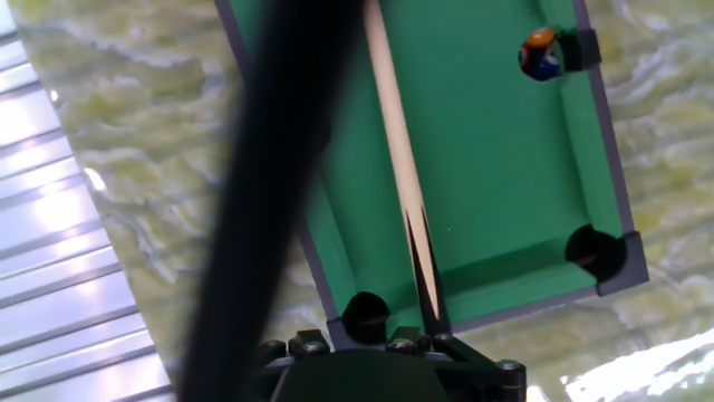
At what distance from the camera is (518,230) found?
37.7cm

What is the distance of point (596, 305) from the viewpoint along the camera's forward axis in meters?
0.448

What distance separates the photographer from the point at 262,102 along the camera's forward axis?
0.357 meters

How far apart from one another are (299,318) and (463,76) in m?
0.244

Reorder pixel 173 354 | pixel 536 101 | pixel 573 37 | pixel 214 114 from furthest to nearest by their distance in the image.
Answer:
pixel 173 354, pixel 214 114, pixel 536 101, pixel 573 37

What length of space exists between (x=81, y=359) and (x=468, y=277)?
0.343 m

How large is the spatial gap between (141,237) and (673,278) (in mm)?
462

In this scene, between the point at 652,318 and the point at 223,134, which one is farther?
the point at 652,318

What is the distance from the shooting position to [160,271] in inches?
17.01

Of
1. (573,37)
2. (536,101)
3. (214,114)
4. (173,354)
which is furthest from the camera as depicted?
(173,354)

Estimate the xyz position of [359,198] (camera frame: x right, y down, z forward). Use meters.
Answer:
(-0.001, -0.007, 0.370)

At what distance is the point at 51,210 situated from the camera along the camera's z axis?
1.375ft

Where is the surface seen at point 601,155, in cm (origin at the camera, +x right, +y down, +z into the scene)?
(16.5, -3.6, 34.8)

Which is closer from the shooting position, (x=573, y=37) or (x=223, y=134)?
(x=573, y=37)

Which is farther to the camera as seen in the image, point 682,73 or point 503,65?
point 682,73

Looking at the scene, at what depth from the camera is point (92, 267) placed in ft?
1.410

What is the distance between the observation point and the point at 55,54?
1.294 ft

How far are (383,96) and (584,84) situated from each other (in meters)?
0.135

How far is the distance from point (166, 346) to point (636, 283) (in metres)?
0.385

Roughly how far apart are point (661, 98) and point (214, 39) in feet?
1.189

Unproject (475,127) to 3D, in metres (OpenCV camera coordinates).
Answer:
(0.082, -0.058, 0.363)

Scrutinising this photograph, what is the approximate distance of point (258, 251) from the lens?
431 mm

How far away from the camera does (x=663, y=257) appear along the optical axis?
441 millimetres
